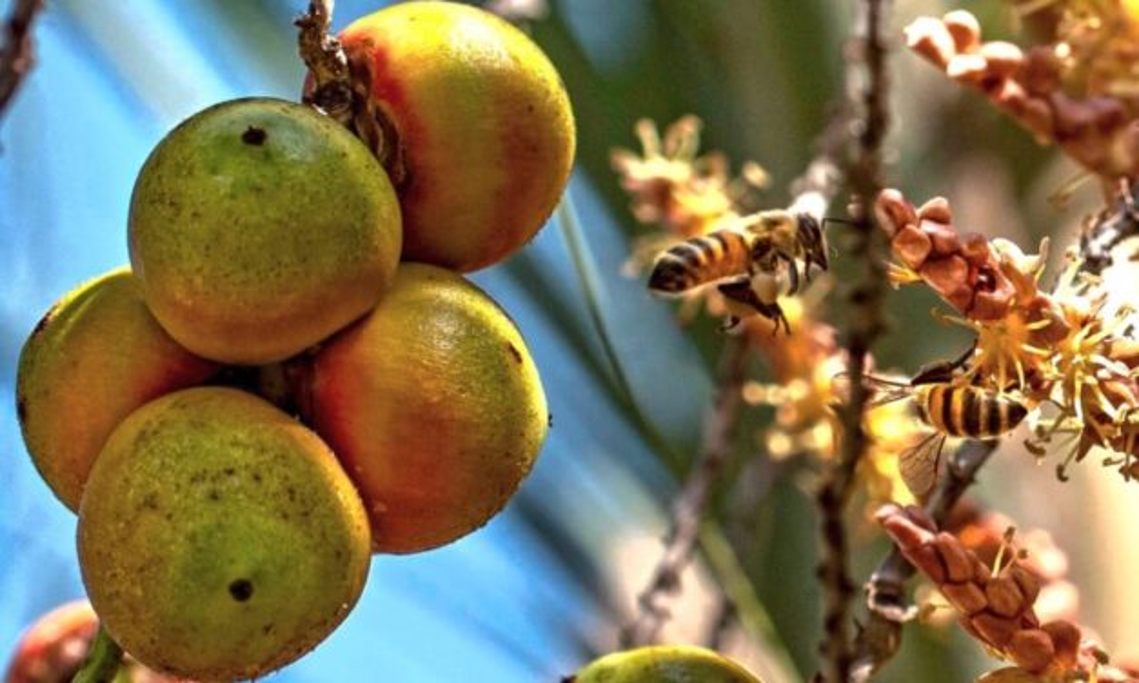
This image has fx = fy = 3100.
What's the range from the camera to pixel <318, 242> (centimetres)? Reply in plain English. The camera sees pixel <318, 242> at a depth of 20.9 centimetres.
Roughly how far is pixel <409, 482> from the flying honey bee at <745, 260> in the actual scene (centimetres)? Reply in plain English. Measured point to point, pixel <409, 482> and the flying honey bee at <745, 260> are 5.8 centimetres apart.
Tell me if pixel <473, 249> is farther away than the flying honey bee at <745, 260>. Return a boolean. False
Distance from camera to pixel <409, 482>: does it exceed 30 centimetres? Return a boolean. False
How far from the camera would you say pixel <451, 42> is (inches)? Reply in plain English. Pixel <451, 42> has a depth from the camera of 8.7 inches.
